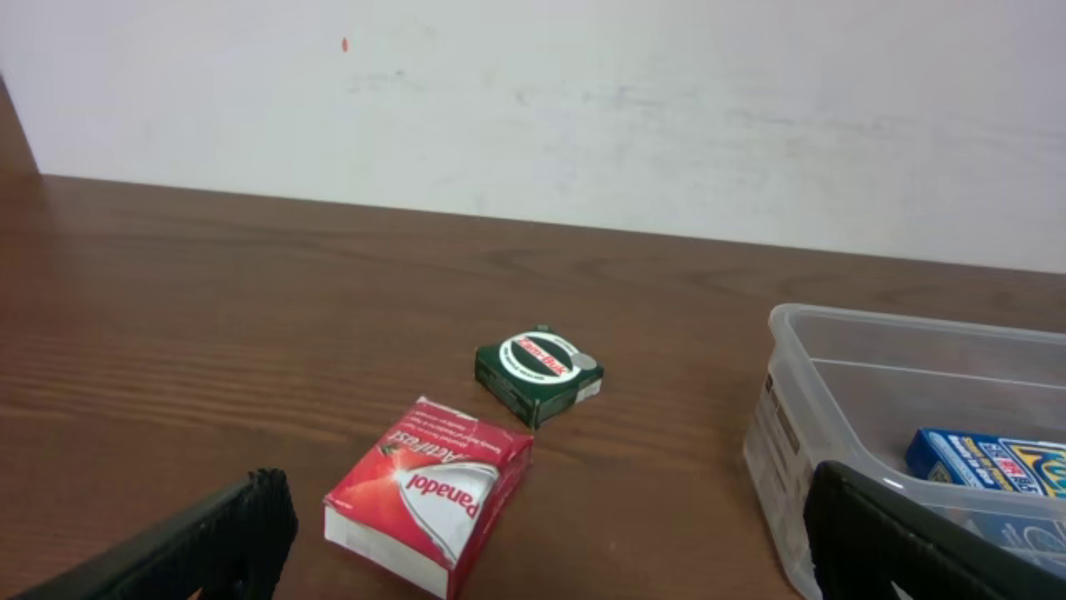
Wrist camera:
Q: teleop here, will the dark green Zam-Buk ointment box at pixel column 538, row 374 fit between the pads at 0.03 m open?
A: No.
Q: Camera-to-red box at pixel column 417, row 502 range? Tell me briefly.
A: Around 0.246 m.
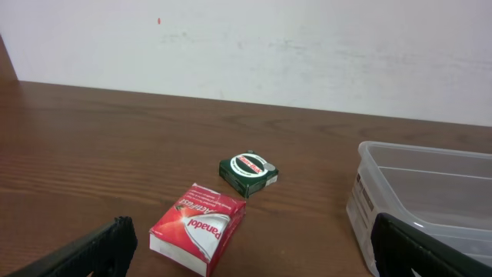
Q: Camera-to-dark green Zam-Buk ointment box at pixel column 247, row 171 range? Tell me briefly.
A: Around 0.348 m.
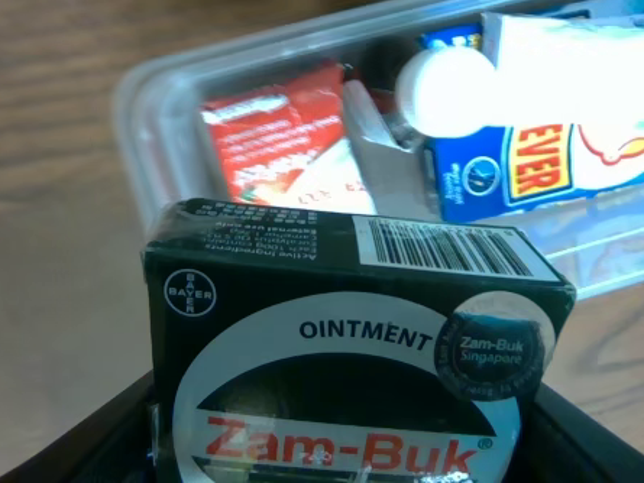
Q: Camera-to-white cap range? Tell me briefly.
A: Around 0.151 m.
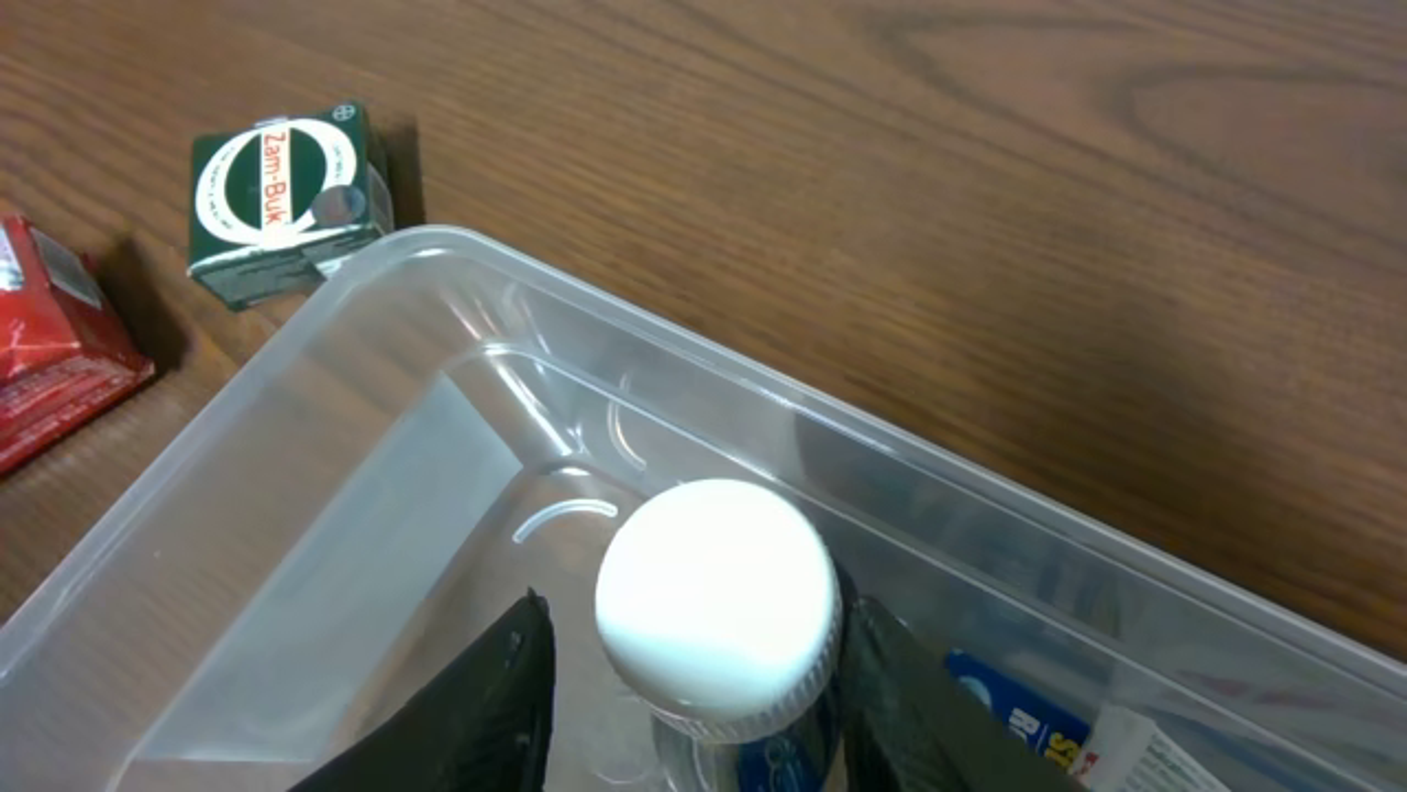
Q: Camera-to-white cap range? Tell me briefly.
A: Around 0.082 m.
